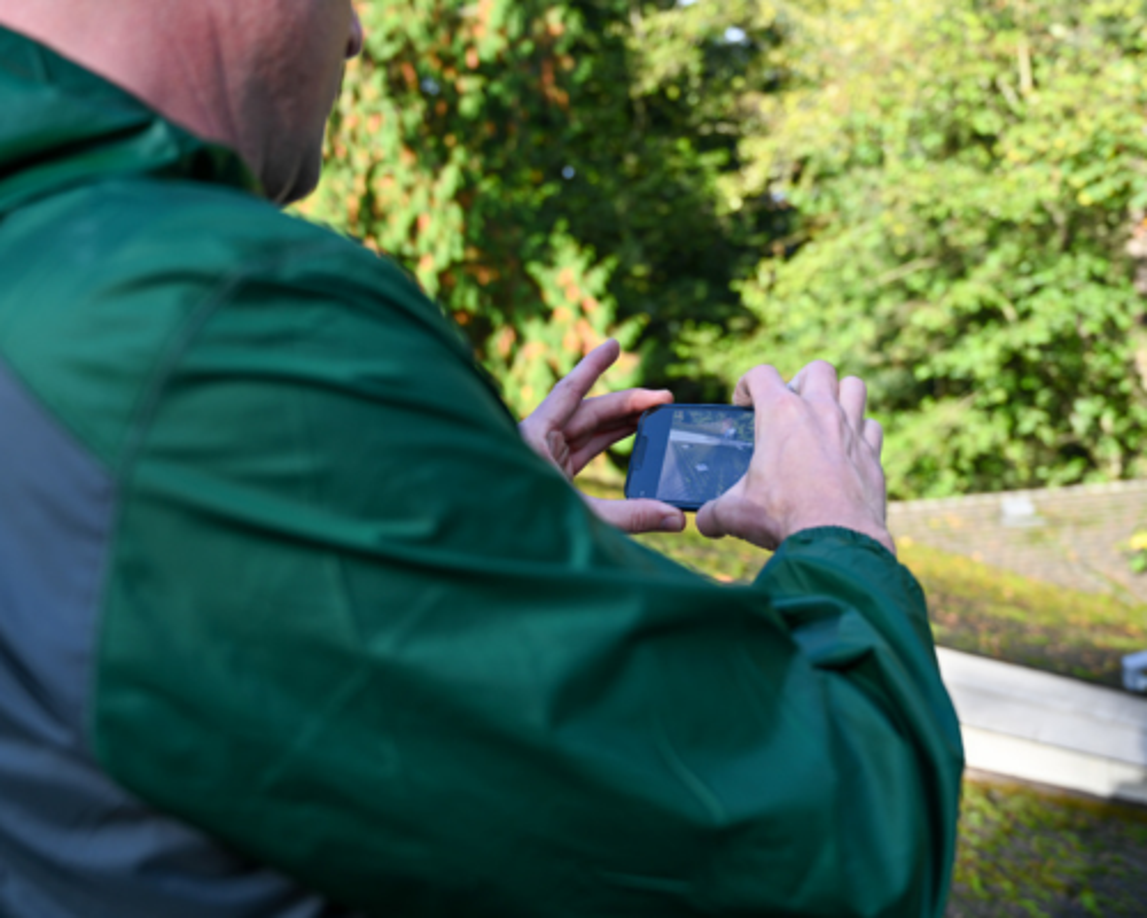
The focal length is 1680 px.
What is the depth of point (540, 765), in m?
0.630
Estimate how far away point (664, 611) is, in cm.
64.6
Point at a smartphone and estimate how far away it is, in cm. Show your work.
Location: (689, 453)
Opposite edges: (627, 480), (753, 421)
Size in the image = √((753 − 627)² + (480 − 421)²) = 139 px
Physical size ≈ 8.8 cm
Depth = focal length × physical size ÷ size in the image = 1680 × 8.8 ÷ 139 = 106.4 cm
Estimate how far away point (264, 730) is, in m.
0.619
